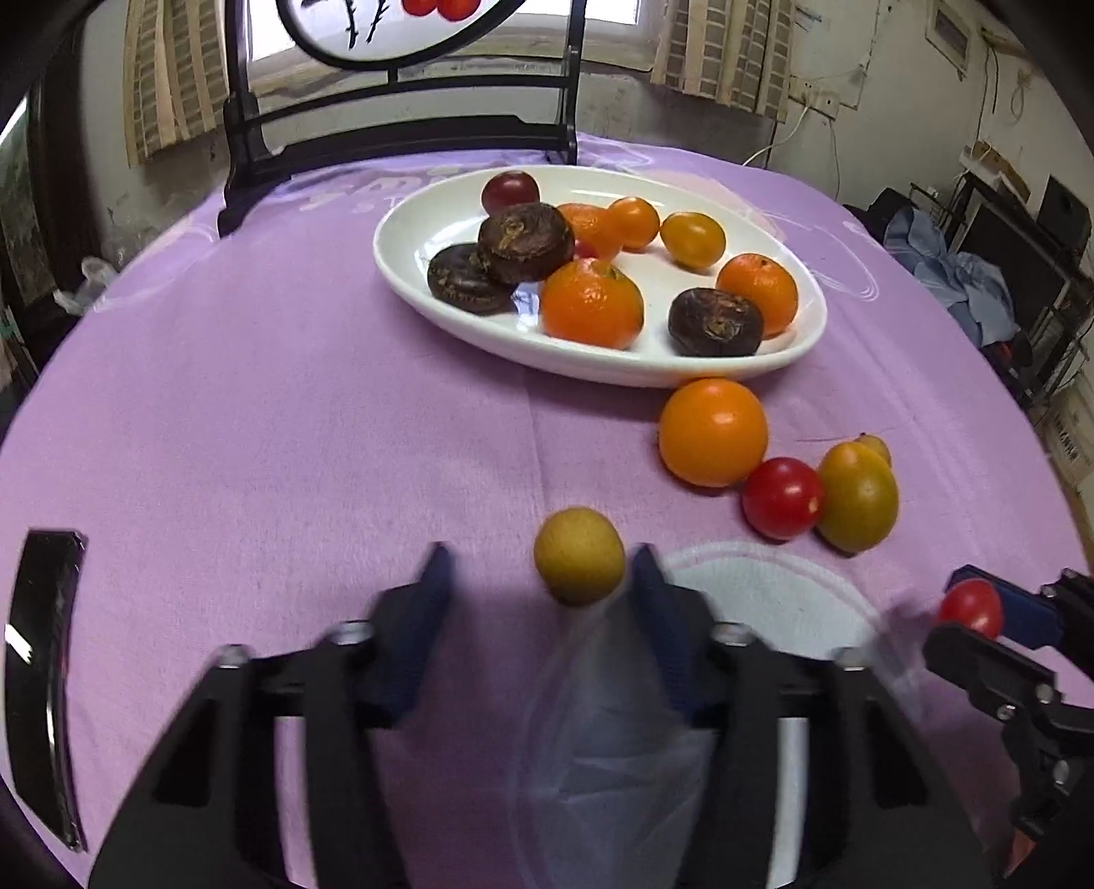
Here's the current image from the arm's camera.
If the gripper were directly over the red tomato at (784, 495) but should be over the small yellow fruit at (579, 554), which way should it shift to correct the error, right or left? Answer: Left.
If the picture were flipped upside down, would the small yellow fruit at (579, 554) be above the dark brown fruit at (712, 322)? Answer: Yes.
To make space for a caption beside the red tomato at (784, 495), away from the small yellow fruit at (579, 554), should the image be padded on the right or left edge? Answer: Right.
Suppose a fan blew on the dark brown fruit at (712, 322) from the side that faces the centre of the picture. Which way would it get pushed, left or right? Answer: Right.
